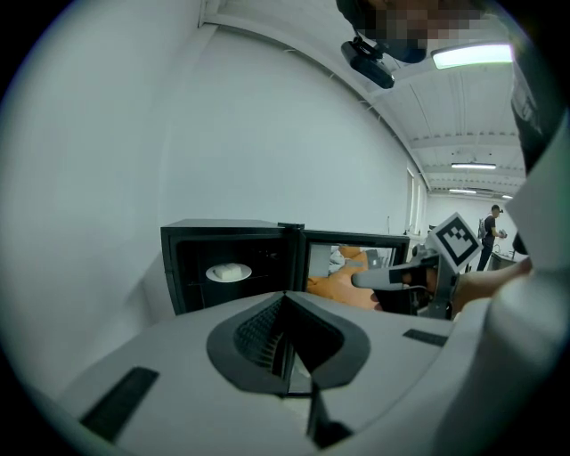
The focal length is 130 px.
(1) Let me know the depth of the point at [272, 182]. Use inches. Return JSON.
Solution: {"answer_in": 35.5}
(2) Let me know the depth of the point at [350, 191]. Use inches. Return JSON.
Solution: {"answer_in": 52.7}
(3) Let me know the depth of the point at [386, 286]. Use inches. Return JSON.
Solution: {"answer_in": 5.7}
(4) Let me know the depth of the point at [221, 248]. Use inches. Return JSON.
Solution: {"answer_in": 23.5}
